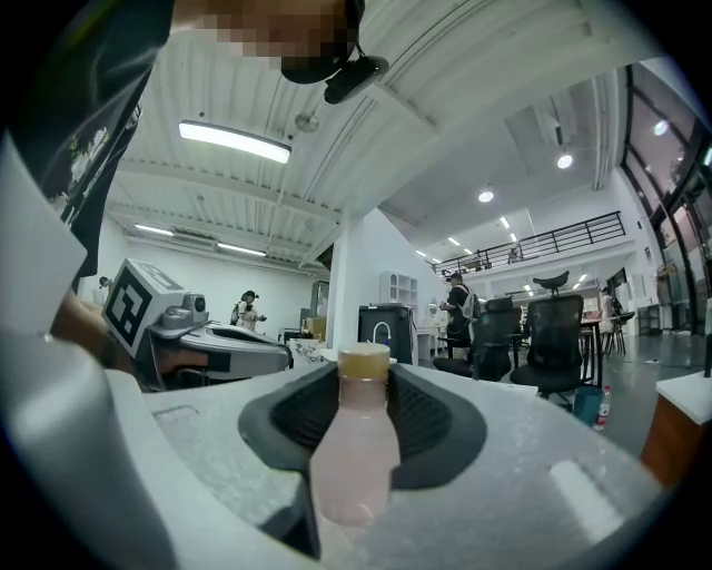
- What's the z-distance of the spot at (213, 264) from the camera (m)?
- approximately 3.86 m
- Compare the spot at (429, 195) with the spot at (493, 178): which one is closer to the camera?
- the spot at (493, 178)
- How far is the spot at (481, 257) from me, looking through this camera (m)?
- approximately 5.80 m
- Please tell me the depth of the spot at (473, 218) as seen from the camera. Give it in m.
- approximately 5.88 m
